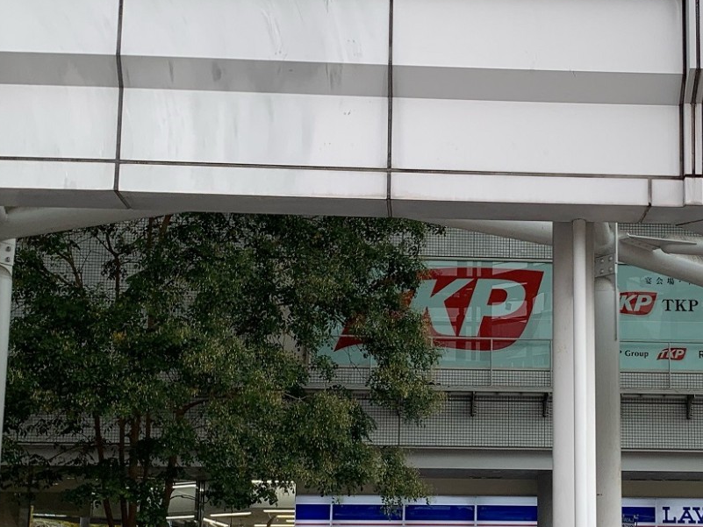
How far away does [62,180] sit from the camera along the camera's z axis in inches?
352

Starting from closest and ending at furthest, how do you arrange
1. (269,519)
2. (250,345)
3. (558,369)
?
1. (558,369)
2. (250,345)
3. (269,519)

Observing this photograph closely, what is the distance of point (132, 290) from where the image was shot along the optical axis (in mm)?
15690

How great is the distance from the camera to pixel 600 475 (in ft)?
37.1

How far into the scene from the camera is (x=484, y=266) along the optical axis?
2269 centimetres

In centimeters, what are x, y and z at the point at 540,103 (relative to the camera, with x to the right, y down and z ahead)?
(131, -110, 887)

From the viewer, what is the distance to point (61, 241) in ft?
54.1

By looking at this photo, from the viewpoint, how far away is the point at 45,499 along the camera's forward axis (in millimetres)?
23754

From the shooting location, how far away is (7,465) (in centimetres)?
1766

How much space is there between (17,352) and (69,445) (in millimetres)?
2952

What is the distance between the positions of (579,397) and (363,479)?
7767 mm

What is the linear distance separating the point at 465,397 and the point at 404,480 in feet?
17.9

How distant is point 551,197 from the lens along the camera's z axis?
8663 mm

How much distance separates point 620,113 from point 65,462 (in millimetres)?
13446

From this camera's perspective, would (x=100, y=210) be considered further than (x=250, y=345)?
No

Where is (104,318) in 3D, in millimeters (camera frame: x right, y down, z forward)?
(-2873, 674, 15507)

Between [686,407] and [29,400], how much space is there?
39.2 feet

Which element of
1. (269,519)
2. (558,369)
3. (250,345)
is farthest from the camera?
(269,519)

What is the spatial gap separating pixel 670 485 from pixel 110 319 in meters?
13.0

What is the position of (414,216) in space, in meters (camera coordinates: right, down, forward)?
(0.45, -0.33, 9.15)

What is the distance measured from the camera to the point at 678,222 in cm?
903

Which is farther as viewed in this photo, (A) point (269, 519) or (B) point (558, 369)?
(A) point (269, 519)

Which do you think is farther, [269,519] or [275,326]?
[269,519]
